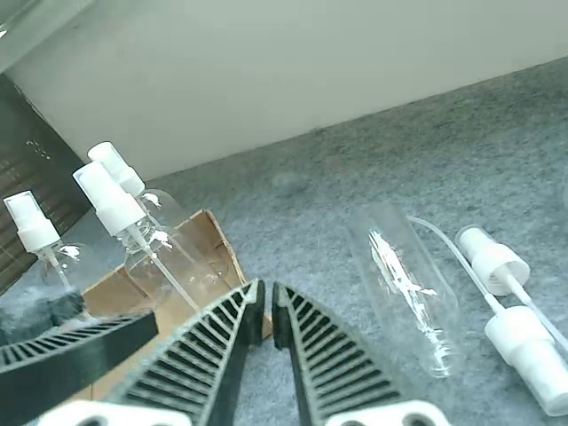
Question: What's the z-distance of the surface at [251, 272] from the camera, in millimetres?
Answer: 332 millimetres, roughly.

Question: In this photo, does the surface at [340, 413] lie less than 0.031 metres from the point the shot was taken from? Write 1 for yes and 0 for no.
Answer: 0

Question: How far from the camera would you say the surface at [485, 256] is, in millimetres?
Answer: It's about 211 millimetres away.

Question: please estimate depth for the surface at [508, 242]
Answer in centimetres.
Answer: About 23.3 centimetres.

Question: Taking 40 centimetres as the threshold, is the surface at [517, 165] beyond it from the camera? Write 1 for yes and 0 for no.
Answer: 0

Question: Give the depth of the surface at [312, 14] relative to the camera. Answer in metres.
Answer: It's about 0.399 metres away.

